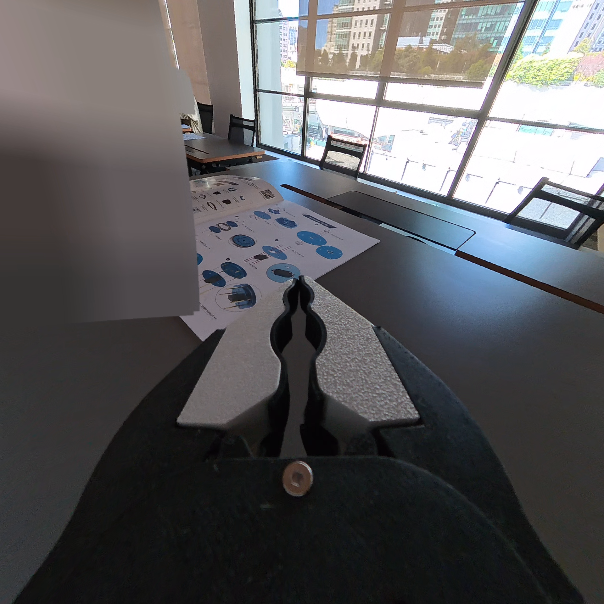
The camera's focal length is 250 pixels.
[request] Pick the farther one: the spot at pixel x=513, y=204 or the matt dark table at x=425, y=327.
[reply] I'd go with the spot at pixel x=513, y=204.
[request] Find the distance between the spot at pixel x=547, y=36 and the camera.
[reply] The spot at pixel x=547, y=36 sits about 6.9 ft away.
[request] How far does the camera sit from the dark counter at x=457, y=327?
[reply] 0.8 ft from the camera.
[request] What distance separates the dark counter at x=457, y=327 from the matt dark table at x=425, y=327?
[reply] They're about 0.1 ft apart.
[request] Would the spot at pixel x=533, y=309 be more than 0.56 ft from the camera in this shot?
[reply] Yes
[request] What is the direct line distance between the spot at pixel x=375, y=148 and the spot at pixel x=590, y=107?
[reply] 6.5 ft
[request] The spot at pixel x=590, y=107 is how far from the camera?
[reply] Close to 6.9 ft.
